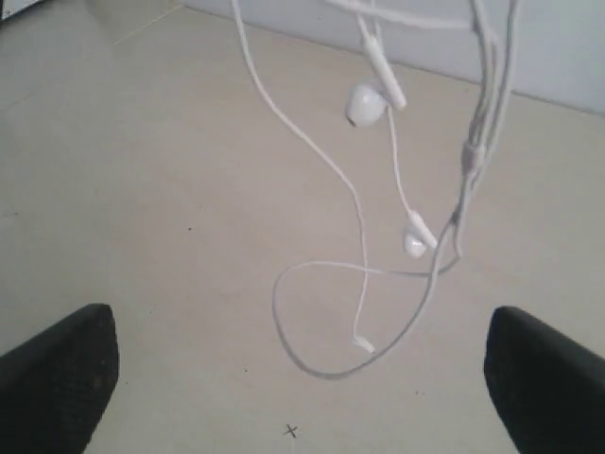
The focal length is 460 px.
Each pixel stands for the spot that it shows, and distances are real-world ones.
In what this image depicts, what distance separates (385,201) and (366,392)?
0.17 m

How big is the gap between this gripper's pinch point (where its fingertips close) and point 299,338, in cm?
23.0

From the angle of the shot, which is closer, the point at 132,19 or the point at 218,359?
the point at 218,359

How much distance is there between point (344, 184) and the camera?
442mm

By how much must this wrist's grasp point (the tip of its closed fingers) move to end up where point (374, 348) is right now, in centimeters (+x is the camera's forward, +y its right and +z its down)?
(20.3, 5.1, 6.5)

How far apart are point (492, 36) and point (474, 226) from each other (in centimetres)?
20.5

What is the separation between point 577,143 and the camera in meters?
0.41

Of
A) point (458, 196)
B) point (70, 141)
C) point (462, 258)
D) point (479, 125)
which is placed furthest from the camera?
point (70, 141)

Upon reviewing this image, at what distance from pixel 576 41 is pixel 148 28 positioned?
2.182 ft

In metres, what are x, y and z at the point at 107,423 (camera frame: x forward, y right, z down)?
(0.334, -0.138, 0.152)

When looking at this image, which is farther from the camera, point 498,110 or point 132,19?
point 132,19

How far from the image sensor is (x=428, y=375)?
11.88 inches

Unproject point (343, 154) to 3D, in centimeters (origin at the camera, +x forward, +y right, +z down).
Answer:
(47.2, 4.3, -5.5)

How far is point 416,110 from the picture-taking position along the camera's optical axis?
49.4 centimetres

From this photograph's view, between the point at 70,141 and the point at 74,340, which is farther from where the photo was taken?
the point at 70,141

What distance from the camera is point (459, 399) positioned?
287 mm

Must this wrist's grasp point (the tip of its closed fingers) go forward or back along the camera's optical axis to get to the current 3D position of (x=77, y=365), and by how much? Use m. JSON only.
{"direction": "back", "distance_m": 0.020}

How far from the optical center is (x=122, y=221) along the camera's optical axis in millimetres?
479

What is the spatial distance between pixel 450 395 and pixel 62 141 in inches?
21.99

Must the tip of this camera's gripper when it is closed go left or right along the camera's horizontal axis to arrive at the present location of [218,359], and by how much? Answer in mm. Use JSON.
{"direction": "left", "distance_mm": 60}

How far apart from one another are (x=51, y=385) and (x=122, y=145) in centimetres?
52.7

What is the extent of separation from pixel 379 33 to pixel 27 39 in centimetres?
73.9

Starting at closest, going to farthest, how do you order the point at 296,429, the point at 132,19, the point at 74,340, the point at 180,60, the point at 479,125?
the point at 74,340 < the point at 296,429 < the point at 479,125 < the point at 180,60 < the point at 132,19

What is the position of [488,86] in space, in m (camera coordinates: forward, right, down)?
(0.480, 0.191, -0.125)

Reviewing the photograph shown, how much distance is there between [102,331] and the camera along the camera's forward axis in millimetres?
111

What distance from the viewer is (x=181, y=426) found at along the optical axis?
319 millimetres

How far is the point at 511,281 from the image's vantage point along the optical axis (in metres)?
0.33
